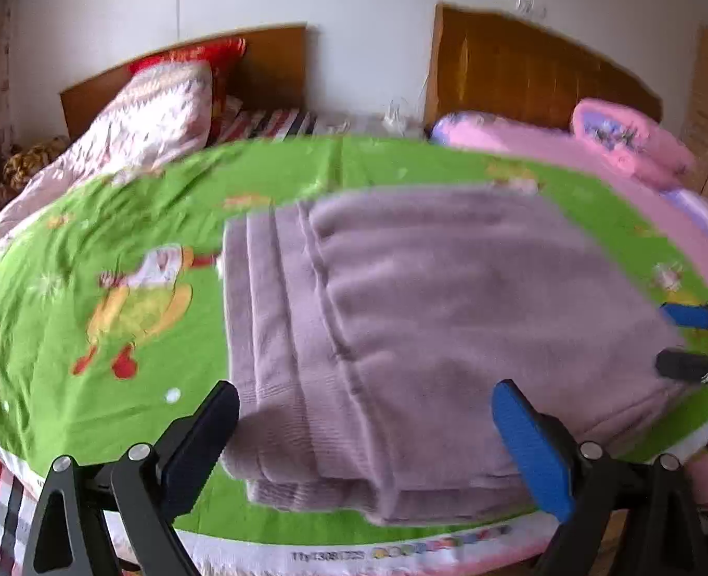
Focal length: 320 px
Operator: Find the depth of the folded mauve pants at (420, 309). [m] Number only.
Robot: 0.154
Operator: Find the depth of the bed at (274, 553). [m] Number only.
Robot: 0.109
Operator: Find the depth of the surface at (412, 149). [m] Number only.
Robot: 0.502
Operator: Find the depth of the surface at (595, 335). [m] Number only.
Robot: 0.142
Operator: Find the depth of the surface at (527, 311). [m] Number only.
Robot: 0.160
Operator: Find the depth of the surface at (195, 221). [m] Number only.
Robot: 0.310
